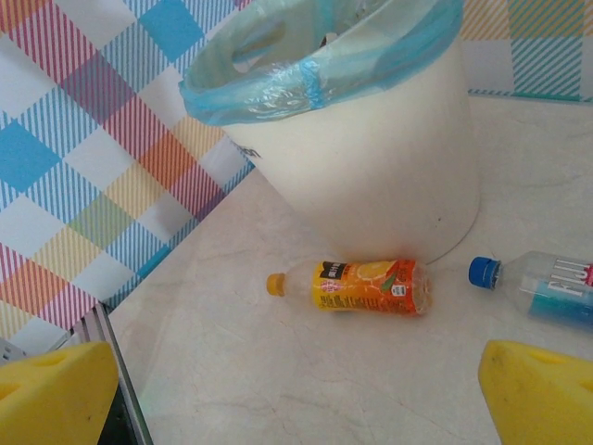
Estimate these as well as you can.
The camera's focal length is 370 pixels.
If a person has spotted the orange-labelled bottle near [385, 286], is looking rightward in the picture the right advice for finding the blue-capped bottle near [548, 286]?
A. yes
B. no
A

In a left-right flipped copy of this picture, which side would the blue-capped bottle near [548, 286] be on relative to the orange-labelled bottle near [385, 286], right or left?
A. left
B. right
A

